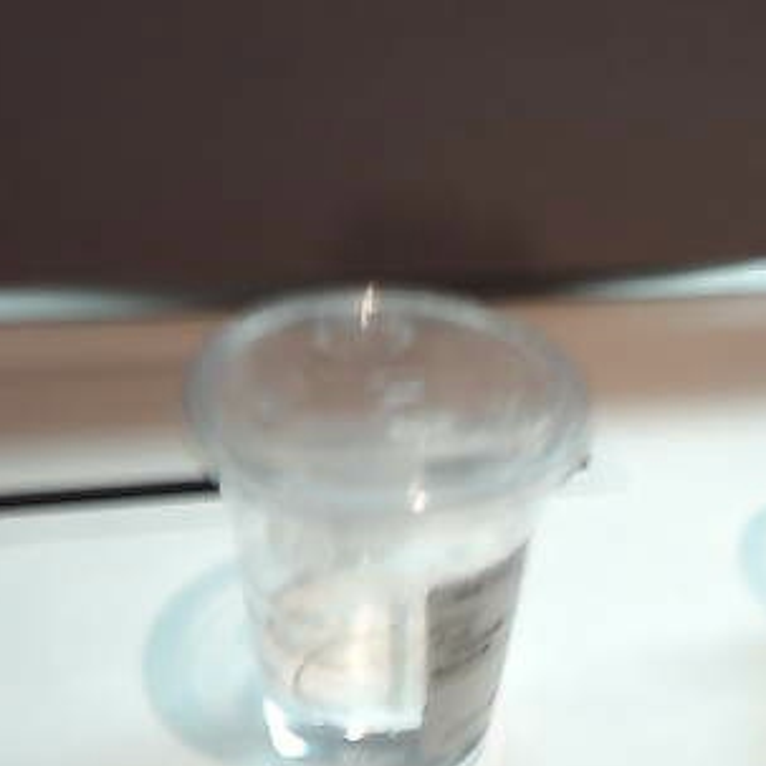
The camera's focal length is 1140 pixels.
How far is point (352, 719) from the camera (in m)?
0.298
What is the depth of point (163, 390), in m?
0.494
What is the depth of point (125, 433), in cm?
46.4
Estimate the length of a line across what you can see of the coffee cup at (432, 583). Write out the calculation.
Actual size ≈ 12.9 cm
Edges: (360, 289), (473, 749)
Size in pixels = √((473 − 360)² + (749 − 289)²) = 474 px
